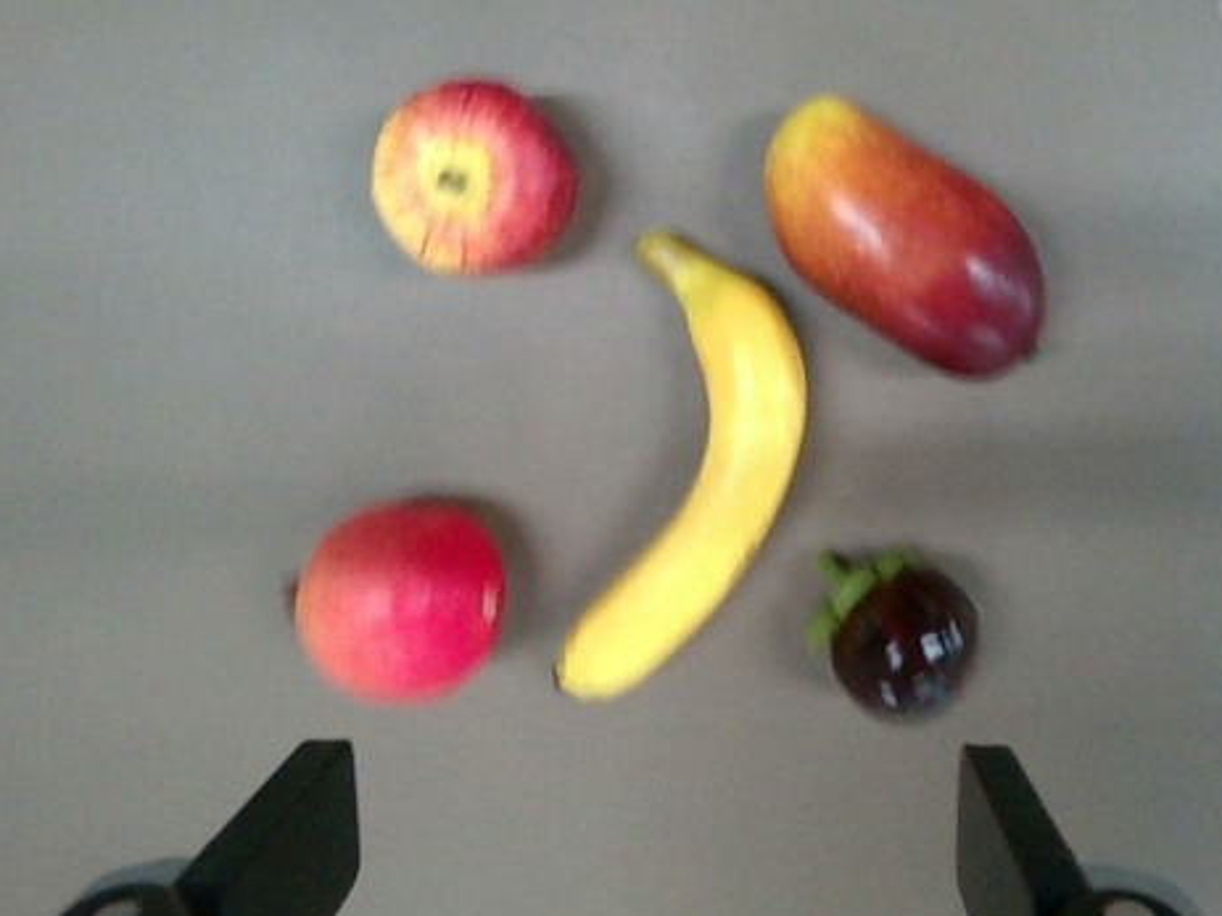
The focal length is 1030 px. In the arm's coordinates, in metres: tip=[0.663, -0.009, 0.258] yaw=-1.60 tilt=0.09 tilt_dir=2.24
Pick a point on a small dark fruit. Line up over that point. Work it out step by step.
Small dark fruit: at (898, 624)
Spot straight below the gripper: (734, 489)
Gap right in the image: about 0.061 m
Gap up in the image: about -0.050 m
Image right, in the arm's axes = (cos(yaw), sin(yaw)) = (cos(-1.60), sin(-1.60)) = (-0.029, -1.000)
Image up, in the arm's axes = (-sin(yaw), cos(yaw)) = (1.000, -0.029)
Move = gap right * image right + gap up * image up = 0.061 * (-0.029, -1.000) + (-0.050) * (1.000, -0.029) = (-0.052, -0.060) m
Goal = tip + move = (0.663, -0.009) + (-0.052, -0.060) = (0.611, -0.069) m
Length of the move = sqrt((-0.052)^2 + (-0.060)^2) = 0.079 m
Lined up before the move (within 0.02 m)? 0.079 >= 0.02, so no
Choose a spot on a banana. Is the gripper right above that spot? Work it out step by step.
Banana: at (687, 571)
Spot straight below the gripper: (734, 489)
Gap right in the image: about -0.019 m
Gap up in the image: about -0.033 m
Image right, in the arm's axes = (cos(yaw), sin(yaw)) = (cos(-1.60), sin(-1.60)) = (-0.029, -1.000)
Image up, in the arm's axes = (-sin(yaw), cos(yaw)) = (1.000, -0.029)
Move = gap right * image right + gap up * image up = -0.019 * (-0.029, -1.000) + (-0.033) * (1.000, -0.029) = (-0.032, 0.020) m
Goal = tip + move = (0.663, -0.009) + (-0.032, 0.020) = (0.631, 0.011) m
Length of the move = sqrt((-0.032)^2 + 0.020^2) = 0.038 m
Lined up (within 0.02 m)? 0.038 >= 0.02, so no
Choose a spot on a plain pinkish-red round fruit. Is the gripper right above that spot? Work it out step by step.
Plain pinkish-red round fruit: at (405, 584)
Spot straight below the gripper: (734, 489)
Gap right in the image: about -0.120 m
Gap up in the image: about -0.030 m
Image right, in the arm's axes = (cos(yaw), sin(yaw)) = (cos(-1.60), sin(-1.60)) = (-0.029, -1.000)
Image up, in the arm's axes = (-sin(yaw), cos(yaw)) = (1.000, -0.029)
Move = gap right * image right + gap up * image up = -0.120 * (-0.029, -1.000) + (-0.030) * (1.000, -0.029) = (-0.027, 0.121) m
Goal = tip + move = (0.663, -0.009) + (-0.027, 0.121) = (0.636, 0.112) m
Length of the move = sqrt((-0.027)^2 + 0.121^2) = 0.124 m
Lined up (within 0.02 m)? 0.124 >= 0.02, so no
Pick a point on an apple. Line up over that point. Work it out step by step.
Apple: at (476, 175)
Spot straight below the gripper: (734, 489)
Gap right in the image: about -0.084 m
Gap up in the image: about 0.117 m
Image right, in the arm's axes = (cos(yaw), sin(yaw)) = (cos(-1.60), sin(-1.60)) = (-0.029, -1.000)
Image up, in the arm's axes = (-sin(yaw), cos(yaw)) = (1.000, -0.029)
Move = gap right * image right + gap up * image up = -0.084 * (-0.029, -1.000) + 0.117 * (1.000, -0.029) = (0.119, 0.081) m
Goal = tip + move = (0.663, -0.009) + (0.119, 0.081) = (0.782, 0.072) m
Length of the move = sqrt(0.119^2 + 0.081^2) = 0.144 m
Lined up before the move (within 0.02 m)? 0.144 >= 0.02, so no
